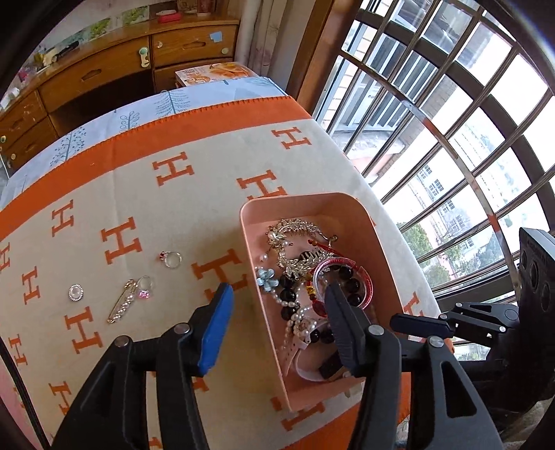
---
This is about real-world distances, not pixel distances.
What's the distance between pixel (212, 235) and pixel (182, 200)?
Roughly 2.1 inches.
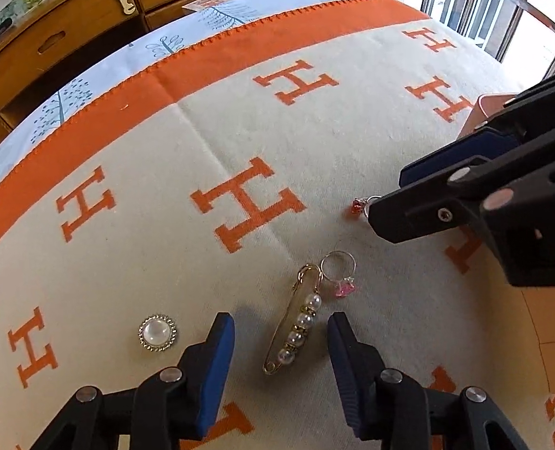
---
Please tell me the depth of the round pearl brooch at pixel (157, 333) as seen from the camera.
Roughly 5.0 inches.
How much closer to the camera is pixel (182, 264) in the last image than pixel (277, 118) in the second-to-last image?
6.6 inches.
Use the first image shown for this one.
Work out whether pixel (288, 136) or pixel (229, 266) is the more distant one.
Pixel (288, 136).
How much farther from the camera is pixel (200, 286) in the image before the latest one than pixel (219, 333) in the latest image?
3.5 inches.
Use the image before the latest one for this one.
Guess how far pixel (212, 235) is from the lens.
Roughly 8.3 inches.
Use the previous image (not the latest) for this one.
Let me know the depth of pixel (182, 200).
Roughly 8.6 inches.
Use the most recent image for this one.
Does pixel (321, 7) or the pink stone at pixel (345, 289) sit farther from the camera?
Pixel (321, 7).
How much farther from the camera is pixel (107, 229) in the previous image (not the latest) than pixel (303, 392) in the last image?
2.8 inches.
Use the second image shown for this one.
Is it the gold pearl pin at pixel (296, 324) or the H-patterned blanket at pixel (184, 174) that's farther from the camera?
The H-patterned blanket.
